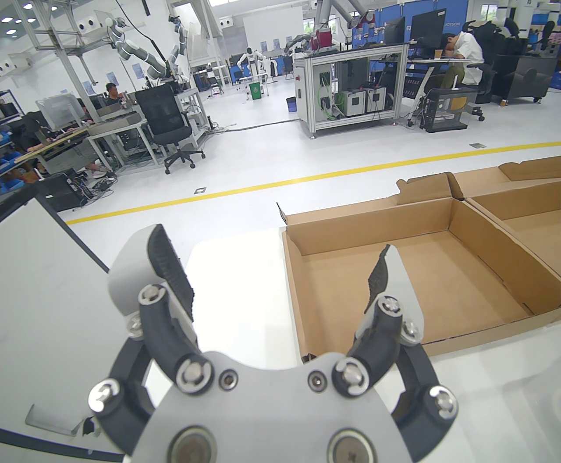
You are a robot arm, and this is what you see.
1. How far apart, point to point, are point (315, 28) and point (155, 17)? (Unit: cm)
approx. 296.8cm
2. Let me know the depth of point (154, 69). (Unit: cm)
approx. 271.6cm
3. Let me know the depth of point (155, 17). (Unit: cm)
approx. 331.9cm
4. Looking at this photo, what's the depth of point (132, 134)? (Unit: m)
approx. 3.301m
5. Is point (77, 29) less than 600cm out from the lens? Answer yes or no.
yes
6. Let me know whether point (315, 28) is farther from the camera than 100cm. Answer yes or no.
yes
